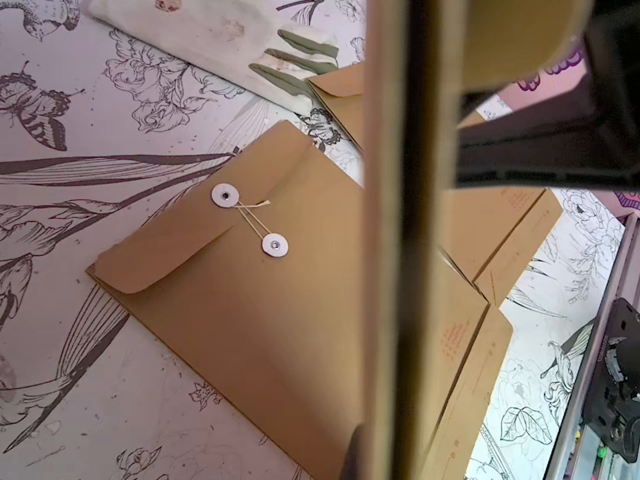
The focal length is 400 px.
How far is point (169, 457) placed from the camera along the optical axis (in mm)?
298

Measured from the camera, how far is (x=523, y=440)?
0.384 metres

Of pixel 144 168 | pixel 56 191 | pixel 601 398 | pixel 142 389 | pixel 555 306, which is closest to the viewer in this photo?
pixel 142 389

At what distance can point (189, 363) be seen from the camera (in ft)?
1.069

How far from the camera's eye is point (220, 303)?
1.156 feet

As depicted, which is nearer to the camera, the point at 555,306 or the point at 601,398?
the point at 601,398

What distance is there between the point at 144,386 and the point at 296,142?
0.850 ft

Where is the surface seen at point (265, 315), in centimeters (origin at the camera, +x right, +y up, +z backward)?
(-4.4, -6.0, -35.9)

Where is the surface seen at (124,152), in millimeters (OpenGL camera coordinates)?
(-170, 74, -389)

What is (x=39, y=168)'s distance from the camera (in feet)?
1.179

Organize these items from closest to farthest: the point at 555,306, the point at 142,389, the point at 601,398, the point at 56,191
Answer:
the point at 142,389 < the point at 56,191 < the point at 601,398 < the point at 555,306

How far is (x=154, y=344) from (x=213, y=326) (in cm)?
4.2

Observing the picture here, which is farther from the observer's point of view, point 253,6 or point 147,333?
point 253,6

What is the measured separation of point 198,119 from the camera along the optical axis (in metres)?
0.430

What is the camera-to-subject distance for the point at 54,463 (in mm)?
281

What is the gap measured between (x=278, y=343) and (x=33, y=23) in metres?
0.366

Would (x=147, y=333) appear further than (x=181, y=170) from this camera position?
No

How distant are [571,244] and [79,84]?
61.8 cm

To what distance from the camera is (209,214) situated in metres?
0.384

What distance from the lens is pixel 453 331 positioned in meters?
0.413

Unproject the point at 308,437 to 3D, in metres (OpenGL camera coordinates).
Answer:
(-0.006, -0.145, -0.326)

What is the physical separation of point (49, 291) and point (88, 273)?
0.98 inches

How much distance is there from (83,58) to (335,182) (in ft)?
0.865
